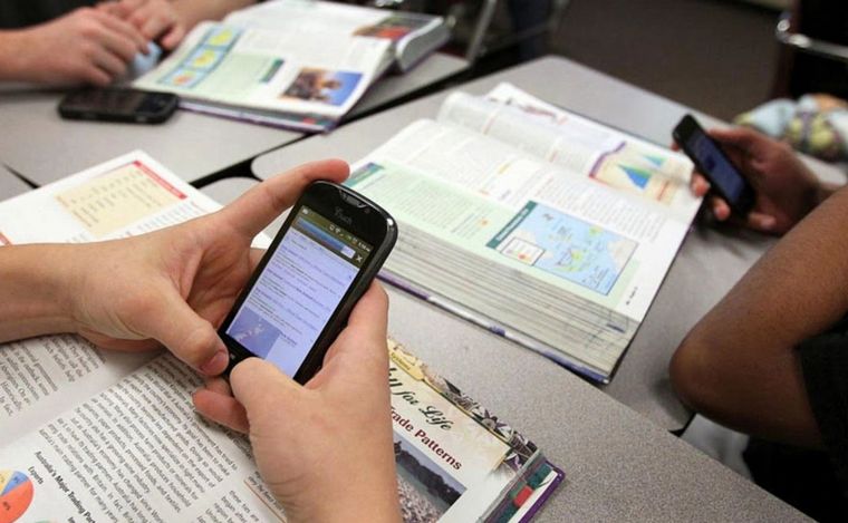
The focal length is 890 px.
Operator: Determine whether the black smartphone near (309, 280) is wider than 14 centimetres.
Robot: no
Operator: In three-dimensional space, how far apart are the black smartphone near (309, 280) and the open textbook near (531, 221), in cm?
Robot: 21.1
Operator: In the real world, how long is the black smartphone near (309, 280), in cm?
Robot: 12.2
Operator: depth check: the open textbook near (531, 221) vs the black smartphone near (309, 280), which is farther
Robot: open textbook
